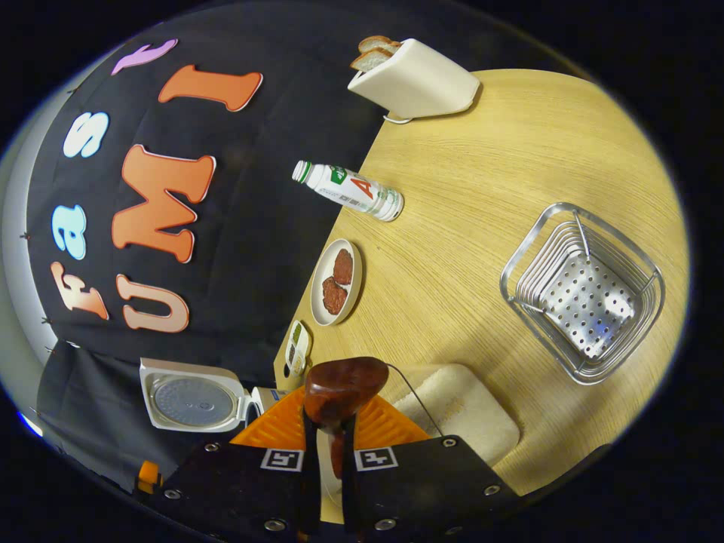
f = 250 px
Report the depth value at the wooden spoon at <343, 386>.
8 centimeters.

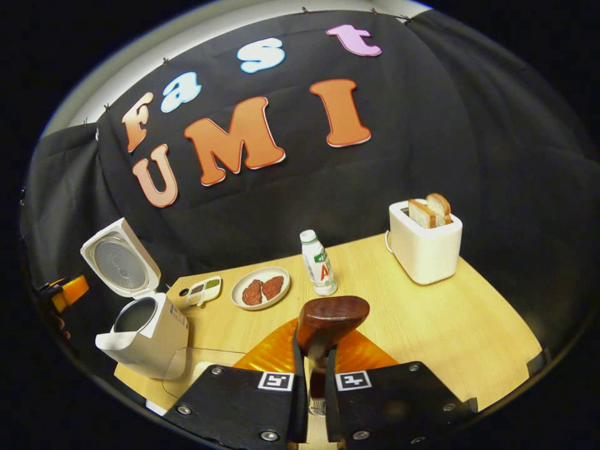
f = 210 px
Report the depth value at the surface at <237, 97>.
58 centimeters.

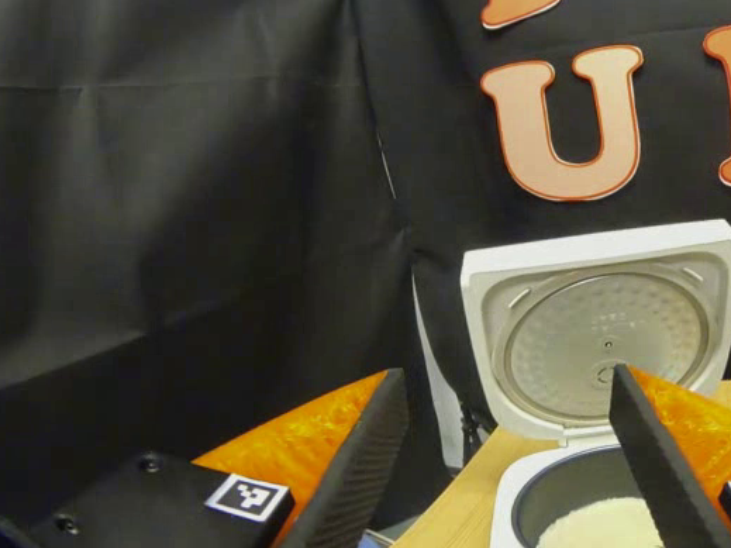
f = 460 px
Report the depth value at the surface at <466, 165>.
94 centimeters.

